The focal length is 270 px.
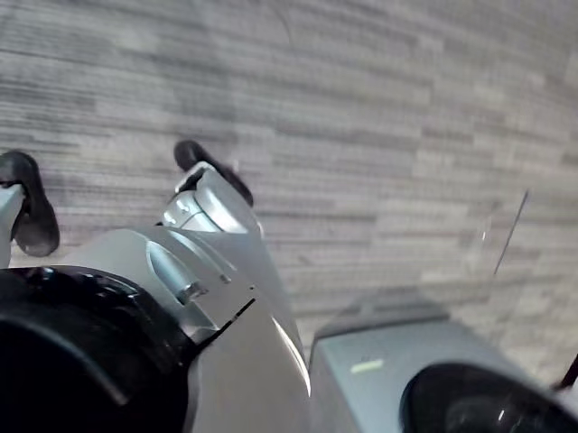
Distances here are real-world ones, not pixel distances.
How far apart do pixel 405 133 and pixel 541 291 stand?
2.877ft

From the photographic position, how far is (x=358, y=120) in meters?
0.673

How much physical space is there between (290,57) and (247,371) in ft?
2.086

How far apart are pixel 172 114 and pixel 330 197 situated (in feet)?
1.272

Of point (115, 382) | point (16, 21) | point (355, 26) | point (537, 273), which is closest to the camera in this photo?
point (115, 382)

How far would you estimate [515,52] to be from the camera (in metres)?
0.749

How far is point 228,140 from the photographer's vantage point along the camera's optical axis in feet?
1.892

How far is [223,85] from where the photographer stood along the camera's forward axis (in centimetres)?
56.1

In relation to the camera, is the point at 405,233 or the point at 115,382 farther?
the point at 405,233

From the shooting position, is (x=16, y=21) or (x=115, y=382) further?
(x=16, y=21)

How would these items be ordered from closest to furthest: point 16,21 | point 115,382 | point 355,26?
point 115,382, point 16,21, point 355,26

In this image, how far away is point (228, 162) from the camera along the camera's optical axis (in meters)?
0.582

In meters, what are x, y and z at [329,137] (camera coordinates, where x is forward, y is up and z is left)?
(0.652, 0.204, -0.077)

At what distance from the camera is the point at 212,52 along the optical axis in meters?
0.548

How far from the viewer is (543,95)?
83.1 cm

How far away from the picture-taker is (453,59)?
70.5 cm

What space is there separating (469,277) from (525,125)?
1.650ft

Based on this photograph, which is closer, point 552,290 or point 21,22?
point 21,22

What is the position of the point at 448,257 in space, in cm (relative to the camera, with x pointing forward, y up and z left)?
(84.7, -10.8, -47.0)

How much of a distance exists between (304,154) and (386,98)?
25.9cm

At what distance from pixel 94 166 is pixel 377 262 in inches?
27.34

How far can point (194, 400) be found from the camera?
97mm

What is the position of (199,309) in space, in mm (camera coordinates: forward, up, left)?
(120, -38, 43)
